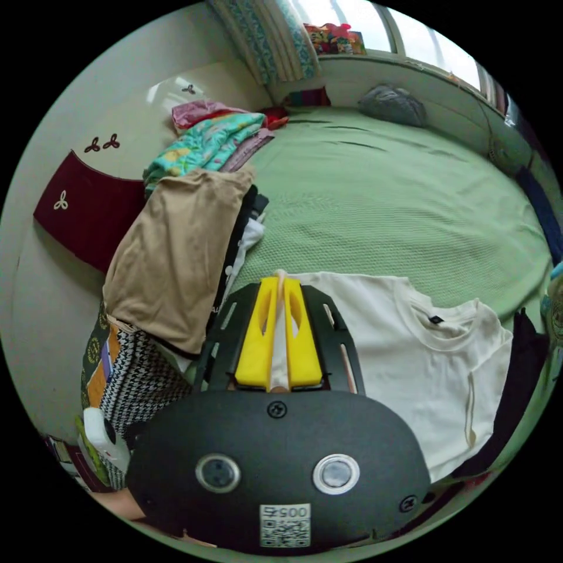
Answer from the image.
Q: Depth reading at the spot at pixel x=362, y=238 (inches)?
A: 12.5 inches
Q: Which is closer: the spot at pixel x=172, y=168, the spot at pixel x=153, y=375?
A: The spot at pixel x=172, y=168
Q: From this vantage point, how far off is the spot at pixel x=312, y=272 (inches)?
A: 12.5 inches
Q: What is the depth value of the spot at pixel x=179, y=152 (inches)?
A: 18.1 inches
